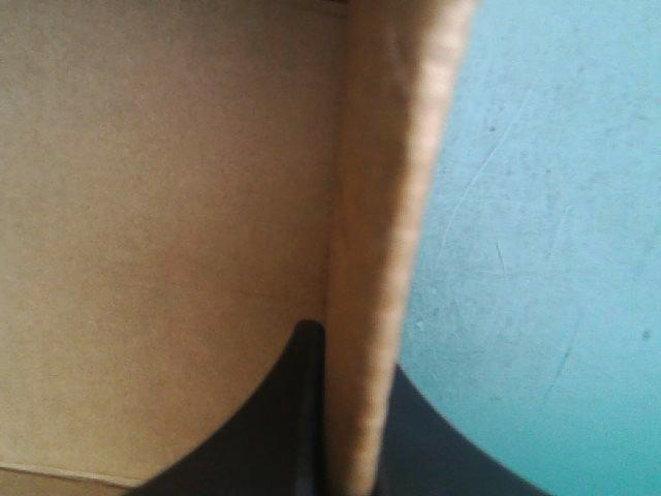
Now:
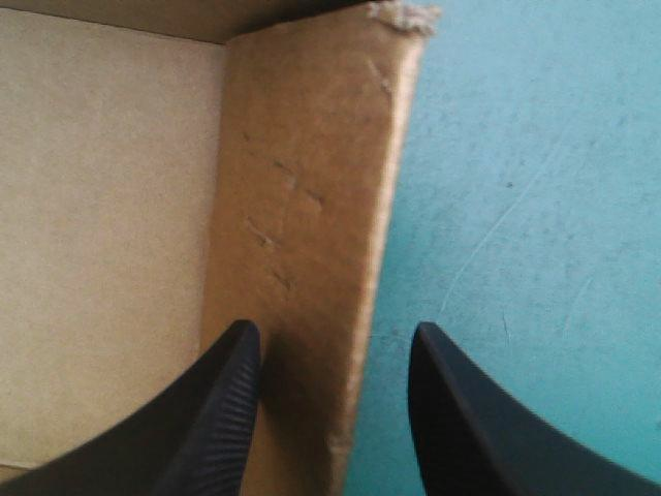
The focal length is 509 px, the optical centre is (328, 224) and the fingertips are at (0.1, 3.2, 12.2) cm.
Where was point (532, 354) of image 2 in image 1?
[525, 279]
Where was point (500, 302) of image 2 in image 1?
[493, 233]
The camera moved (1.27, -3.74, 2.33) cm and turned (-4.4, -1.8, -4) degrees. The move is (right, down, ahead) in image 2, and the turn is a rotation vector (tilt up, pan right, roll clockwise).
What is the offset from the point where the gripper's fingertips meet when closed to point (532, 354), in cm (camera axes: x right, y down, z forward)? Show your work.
In image 1: (525, 279)
Lens distortion: small
Without the rotation = (525, 279) rotated by (4.4, 1.8, 4) degrees = (539, 254)
Disparity in y = 254 - 354 = -100 px
Pixels from centre = 254 - 224 = 30 px
Depth = (focal length · move down - pixels from centre · move ahead) / disparity = (509 · (-3.74) - 30 · 2.33) / (-100) = (-1903.66 - 69.9) / (-100) = -1973.56 / (-100) = 19.7 cm
Right of the camera = (x - centre x) · depth / focal length = (532 - 328) · 19.7 / 509 = 7.9 cm
Down from the camera = (y - centre y) · depth / focal length = (354 - 224) · 19.7 / 509 = 5.0 cm
Offset = (right, down, depth) - fingertips = (7.9, 5.0, 19.7) - (0.1, 3.2, 12.2) = (7.8, 1.8, 7.5) cm
Between the fingers? no
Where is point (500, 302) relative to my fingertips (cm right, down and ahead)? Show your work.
In image 1: (493, 233)
Lens distortion: small
Without the rotation = (493, 233) rotated by (4.4, 1.8, 4) degrees = (511, 206)
Disparity in y = 206 - 302 = -96 px
Pixels from centre = 206 - 224 = -18 px
Depth = (focal length · move down - pixels from centre · move ahead) / disparity = (509 · (-3.74) - (-18) · 2.33) / (-96) = (-1903.66 - (-41.94)) / (-96) = -1861.72 / (-96) = 19.4 cm
Right of the camera = (x - centre x) · depth / focal length = (500 - 328) · 19.4 / 509 = 6.6 cm
Down from the camera = (y - centre y) · depth / focal length = (302 - 224) · 19.4 / 509 = 3.0 cm
Offset = (right, down, depth) - fingertips = (6.6, 3.0, 19.4) - (0.1, 3.2, 12.2) = (6.5, -0.2, 7.2) cm
Between the fingers? no
